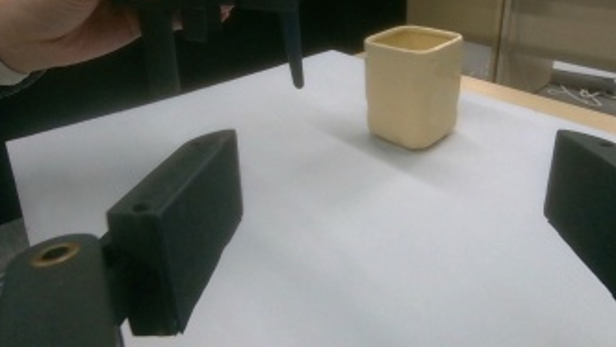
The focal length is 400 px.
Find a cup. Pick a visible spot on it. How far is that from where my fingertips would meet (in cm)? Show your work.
Where the fingertips would meet: pixel (387, 147), depth: about 11.2 cm
Cup: pixel (412, 88), depth: about 38.5 cm
Ahead = object depth - fingertip depth = 38.5 - 11.2 = 27.3 cm
Right of the fingertips: about 4.6 cm
Down from the fingertips: about -4.1 cm
Total distance = sqrt(ahead^2 + right^2 + down^2) = sqrt(27.3^2 + 4.6^2 + (-4.1)^2) = 28.0 cm
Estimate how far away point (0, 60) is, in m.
0.288
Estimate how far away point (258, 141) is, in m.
0.456
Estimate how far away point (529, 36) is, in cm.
171.7
